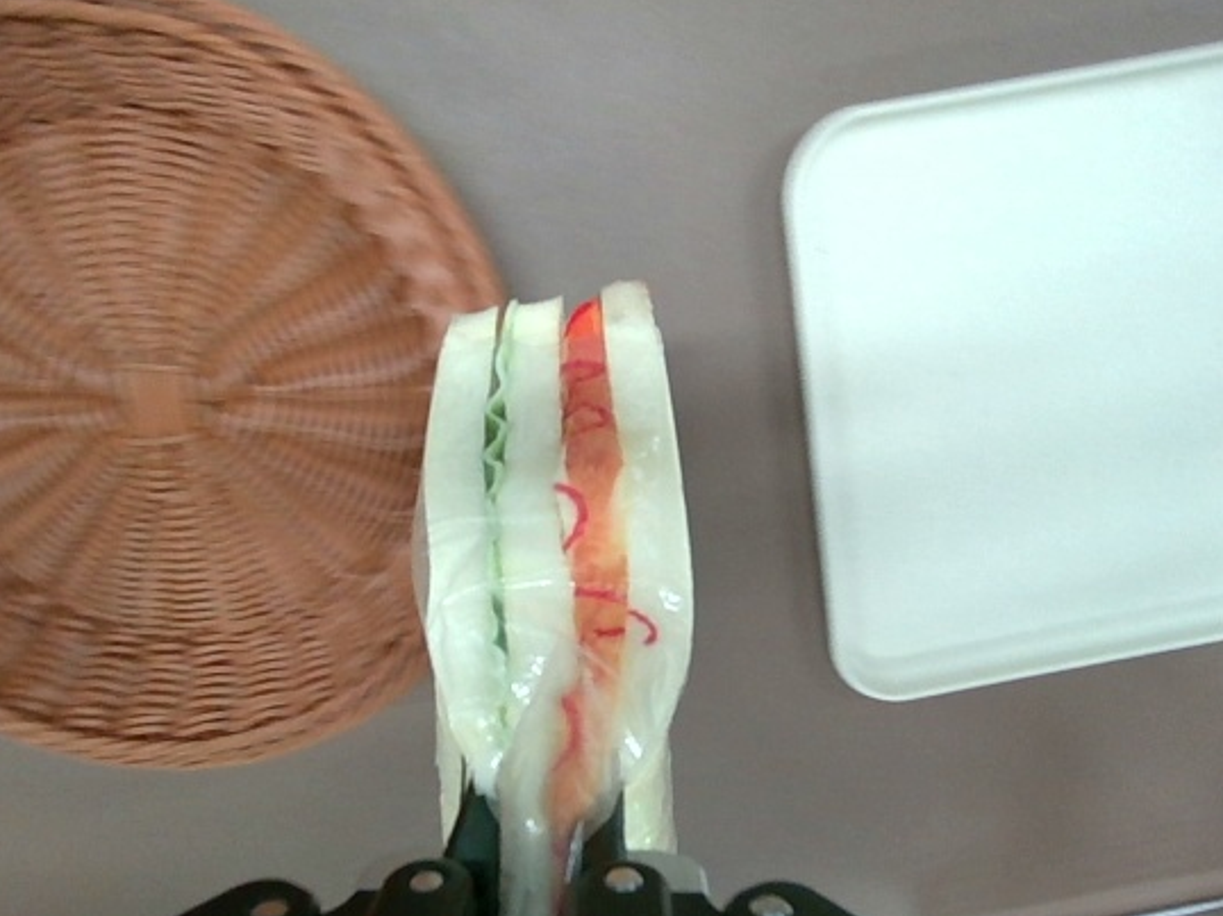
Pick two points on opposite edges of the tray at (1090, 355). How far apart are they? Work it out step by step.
True size ≈ 27.1 cm
Edges: (1055, 73), (1118, 658)
Size in the image = √((1118 − 1055)² + (658 − 73)²) = 588 px
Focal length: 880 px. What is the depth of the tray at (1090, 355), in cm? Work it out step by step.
Distance = focal length × true size / size in the image = 880 × 27.1 / 588 = 40.6 cm
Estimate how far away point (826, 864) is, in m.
0.467
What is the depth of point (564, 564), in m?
0.157
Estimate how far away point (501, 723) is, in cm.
14.3
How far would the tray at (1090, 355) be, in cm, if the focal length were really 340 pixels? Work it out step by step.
Distance = focal length × true size / size in the image = 340 × 27.1 / 588 = 15.7 cm
